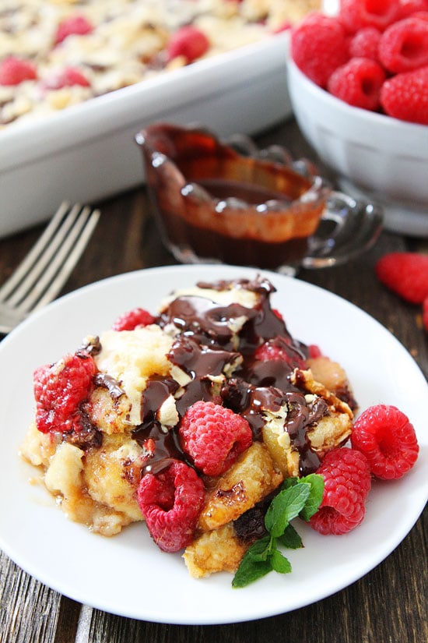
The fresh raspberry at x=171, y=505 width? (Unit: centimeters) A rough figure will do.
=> 2
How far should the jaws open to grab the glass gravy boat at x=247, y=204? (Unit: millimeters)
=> 62
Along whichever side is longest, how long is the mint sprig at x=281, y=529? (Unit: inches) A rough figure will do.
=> 2
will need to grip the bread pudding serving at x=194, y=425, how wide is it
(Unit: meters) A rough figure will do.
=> 0.10
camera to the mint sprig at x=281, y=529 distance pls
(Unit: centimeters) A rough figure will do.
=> 39
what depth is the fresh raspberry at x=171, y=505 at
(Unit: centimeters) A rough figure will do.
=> 39
